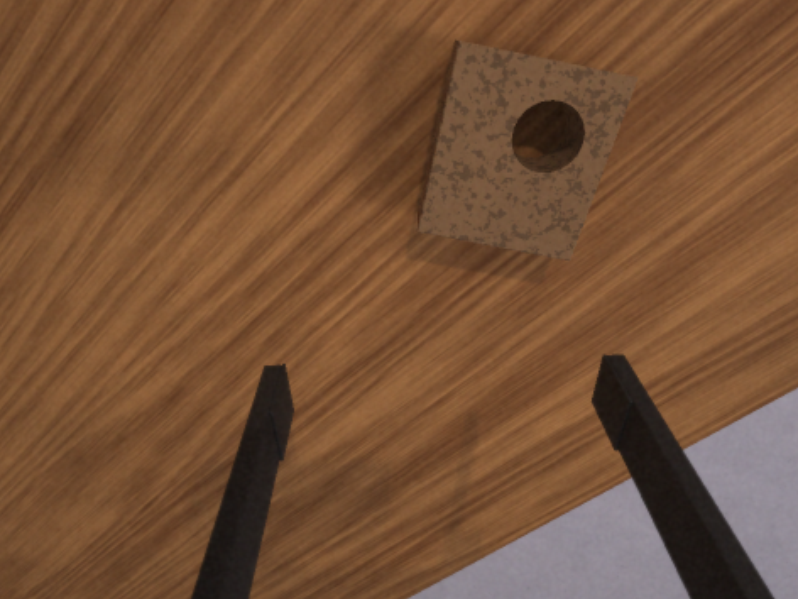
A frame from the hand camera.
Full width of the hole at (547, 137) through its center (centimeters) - 2.4 cm
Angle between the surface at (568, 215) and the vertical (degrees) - 90 degrees
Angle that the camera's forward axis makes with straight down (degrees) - 29 degrees
